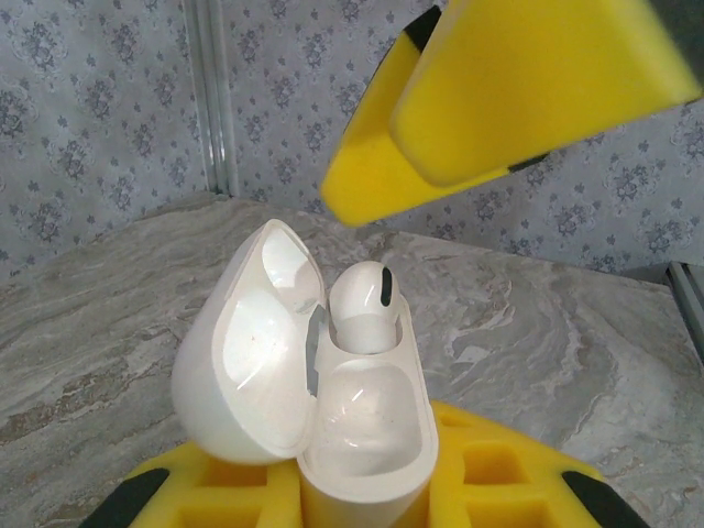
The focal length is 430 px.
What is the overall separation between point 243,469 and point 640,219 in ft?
2.136

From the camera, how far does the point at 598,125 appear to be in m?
0.060

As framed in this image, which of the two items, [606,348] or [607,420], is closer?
[607,420]

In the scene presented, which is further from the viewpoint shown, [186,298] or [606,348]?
[186,298]

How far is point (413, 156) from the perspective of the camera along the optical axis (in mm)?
72

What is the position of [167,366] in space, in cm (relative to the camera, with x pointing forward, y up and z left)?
(36.9, -8.8, 16.3)

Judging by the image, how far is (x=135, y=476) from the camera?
6.1 cm

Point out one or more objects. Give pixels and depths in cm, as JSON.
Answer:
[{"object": "black vent", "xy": [386, 288], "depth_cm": 9.0}, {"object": "white charging case", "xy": [369, 419], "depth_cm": 6.9}]

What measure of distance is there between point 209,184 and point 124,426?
55.7cm

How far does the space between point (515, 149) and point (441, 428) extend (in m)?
0.046

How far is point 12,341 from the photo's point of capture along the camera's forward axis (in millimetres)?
388

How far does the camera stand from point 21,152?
1.606ft

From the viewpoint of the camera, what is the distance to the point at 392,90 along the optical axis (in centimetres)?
13.1

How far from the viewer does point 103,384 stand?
348 mm

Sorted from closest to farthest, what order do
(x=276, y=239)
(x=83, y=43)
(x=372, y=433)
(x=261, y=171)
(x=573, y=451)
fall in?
(x=372, y=433) → (x=276, y=239) → (x=573, y=451) → (x=83, y=43) → (x=261, y=171)

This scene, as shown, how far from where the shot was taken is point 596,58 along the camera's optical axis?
0.056m

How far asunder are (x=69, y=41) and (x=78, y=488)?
50.7 cm

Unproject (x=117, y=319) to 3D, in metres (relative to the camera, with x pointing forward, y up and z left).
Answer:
(0.423, -0.054, 0.237)
